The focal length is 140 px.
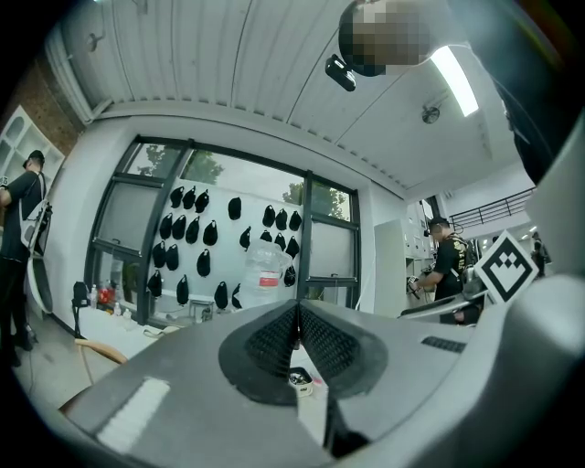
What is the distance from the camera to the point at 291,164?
5.984ft

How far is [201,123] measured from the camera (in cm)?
116.6

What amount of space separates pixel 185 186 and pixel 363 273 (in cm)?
253.2

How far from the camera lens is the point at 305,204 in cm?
174.5

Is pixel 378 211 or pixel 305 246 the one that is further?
pixel 378 211

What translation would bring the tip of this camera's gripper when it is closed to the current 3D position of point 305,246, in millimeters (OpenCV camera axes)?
(118, 108, 1508)

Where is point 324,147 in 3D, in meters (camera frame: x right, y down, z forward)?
(0.403, -1.153, 1.671)

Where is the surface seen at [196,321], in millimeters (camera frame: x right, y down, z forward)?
(-1007, 912, 1097)

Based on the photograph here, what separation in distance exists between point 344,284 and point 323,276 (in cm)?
35.9

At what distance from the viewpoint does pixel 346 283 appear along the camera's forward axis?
1769mm

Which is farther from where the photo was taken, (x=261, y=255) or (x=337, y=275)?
(x=337, y=275)

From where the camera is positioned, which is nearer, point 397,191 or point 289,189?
point 289,189

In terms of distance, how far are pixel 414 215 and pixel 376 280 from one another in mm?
2197

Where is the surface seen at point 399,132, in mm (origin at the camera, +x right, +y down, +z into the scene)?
(1357, -1296, 1294)

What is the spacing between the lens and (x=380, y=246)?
5.396 feet

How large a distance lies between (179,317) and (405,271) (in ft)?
8.071

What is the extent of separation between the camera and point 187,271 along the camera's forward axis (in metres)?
1.160

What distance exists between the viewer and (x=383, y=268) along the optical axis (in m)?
1.545

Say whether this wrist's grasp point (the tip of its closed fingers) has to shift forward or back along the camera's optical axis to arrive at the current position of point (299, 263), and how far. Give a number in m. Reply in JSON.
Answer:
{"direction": "forward", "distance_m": 1.474}

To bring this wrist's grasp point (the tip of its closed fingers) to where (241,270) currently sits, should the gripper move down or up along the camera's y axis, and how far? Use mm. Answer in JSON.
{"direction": "down", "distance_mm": 341}

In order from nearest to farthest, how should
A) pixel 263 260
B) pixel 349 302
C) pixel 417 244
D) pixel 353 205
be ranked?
pixel 263 260
pixel 417 244
pixel 349 302
pixel 353 205

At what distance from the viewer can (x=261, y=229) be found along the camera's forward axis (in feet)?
5.050

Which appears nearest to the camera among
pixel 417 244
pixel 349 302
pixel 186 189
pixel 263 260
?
pixel 263 260

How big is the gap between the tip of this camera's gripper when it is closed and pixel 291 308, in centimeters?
1.8

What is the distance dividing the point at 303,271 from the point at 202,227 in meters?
1.219

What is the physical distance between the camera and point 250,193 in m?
1.581

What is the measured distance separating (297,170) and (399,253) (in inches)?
67.70
